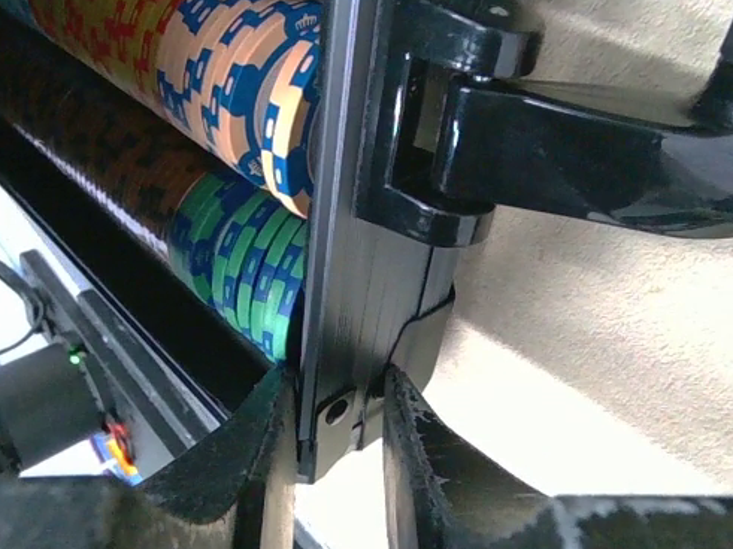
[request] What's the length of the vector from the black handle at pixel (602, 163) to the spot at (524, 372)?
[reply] ~7.7 cm.
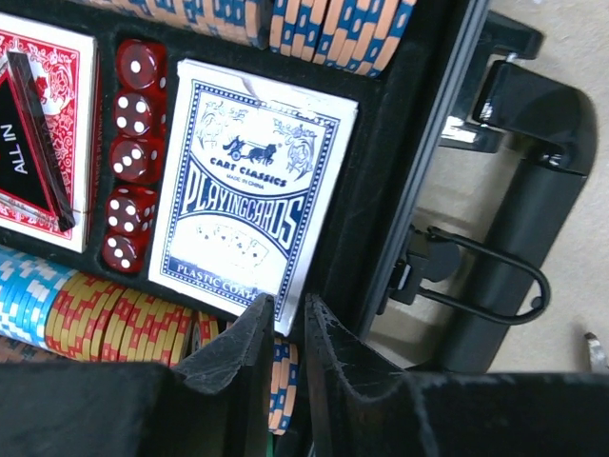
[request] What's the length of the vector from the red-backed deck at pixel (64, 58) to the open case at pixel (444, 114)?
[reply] ~13.9 cm.
